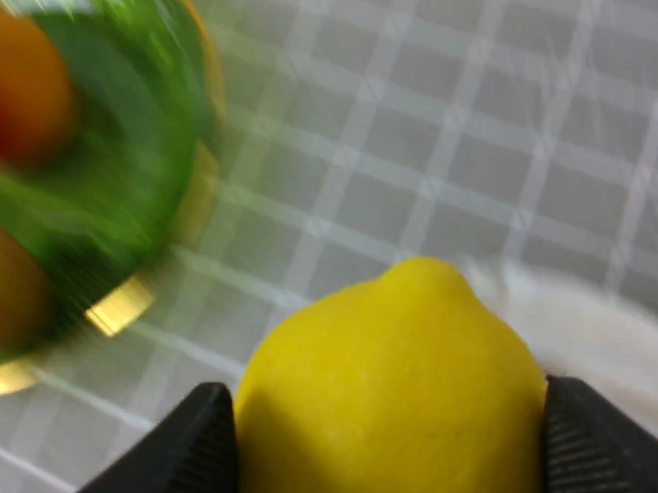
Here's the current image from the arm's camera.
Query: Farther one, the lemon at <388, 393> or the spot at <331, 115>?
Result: the spot at <331, 115>
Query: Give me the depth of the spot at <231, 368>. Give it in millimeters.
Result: approximately 332 mm
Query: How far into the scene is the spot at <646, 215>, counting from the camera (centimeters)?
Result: approximately 32.3 cm
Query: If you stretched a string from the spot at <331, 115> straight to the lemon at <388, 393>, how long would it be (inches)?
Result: approximately 11.0 in
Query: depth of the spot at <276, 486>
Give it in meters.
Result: approximately 0.102 m
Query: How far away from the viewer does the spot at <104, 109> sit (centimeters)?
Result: approximately 37.8 cm
